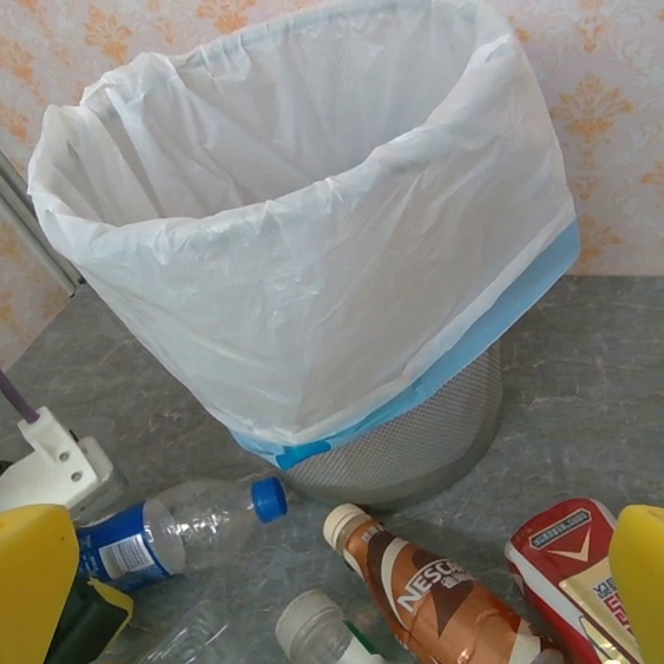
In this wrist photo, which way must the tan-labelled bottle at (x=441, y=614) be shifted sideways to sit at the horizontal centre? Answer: left
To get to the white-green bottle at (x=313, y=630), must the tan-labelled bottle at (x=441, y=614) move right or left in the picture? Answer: left
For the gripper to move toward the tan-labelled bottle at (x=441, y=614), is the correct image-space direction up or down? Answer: down
